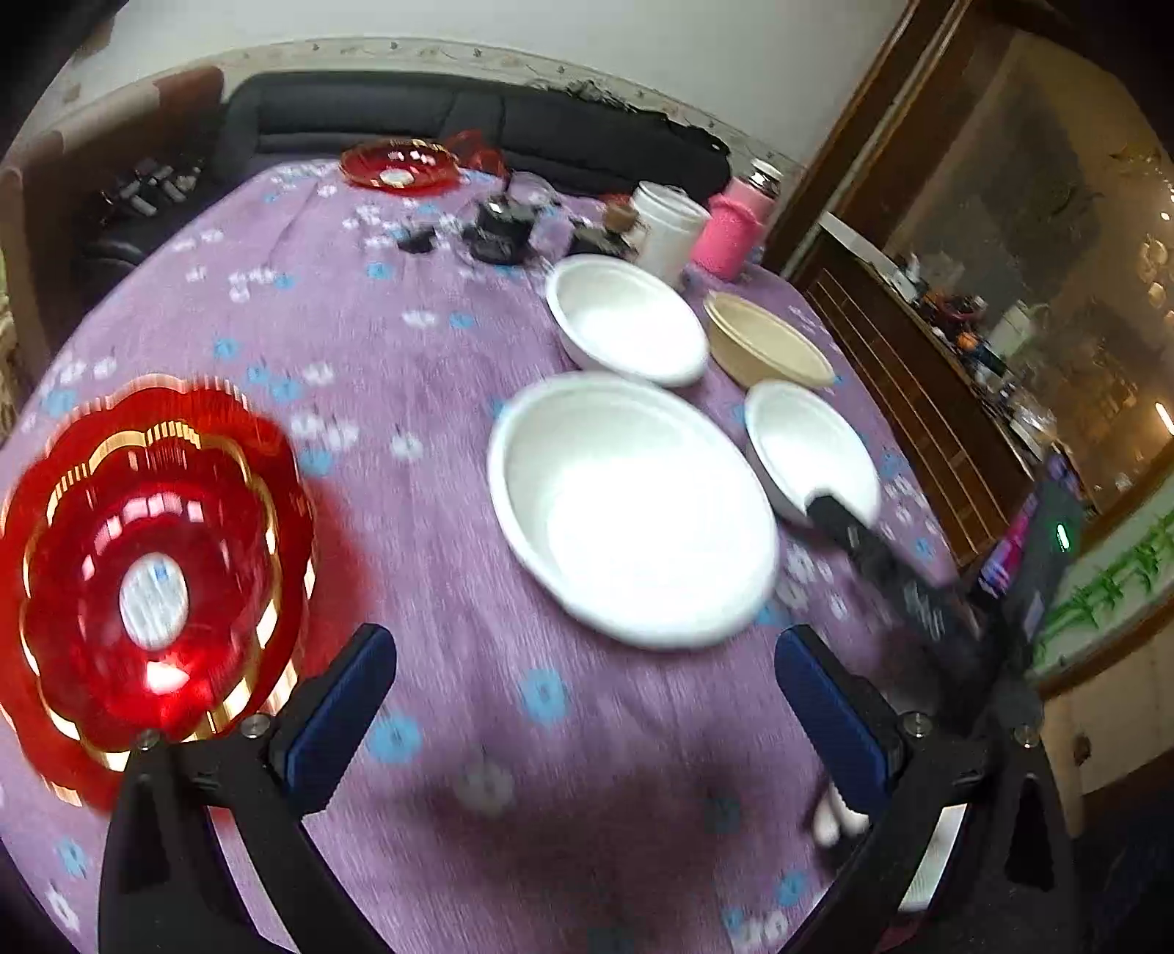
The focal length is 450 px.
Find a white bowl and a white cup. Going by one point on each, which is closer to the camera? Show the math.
White bowl: pixel (625, 501), depth: about 25.6 cm
White cup: pixel (670, 227), depth: about 39.1 cm
Comparison: 25.6 < 39.1
Closer: white bowl
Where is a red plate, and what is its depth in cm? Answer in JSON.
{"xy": [409, 166], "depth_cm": 47.3}
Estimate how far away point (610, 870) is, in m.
0.15
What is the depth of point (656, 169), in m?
1.20
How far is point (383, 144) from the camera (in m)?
0.45
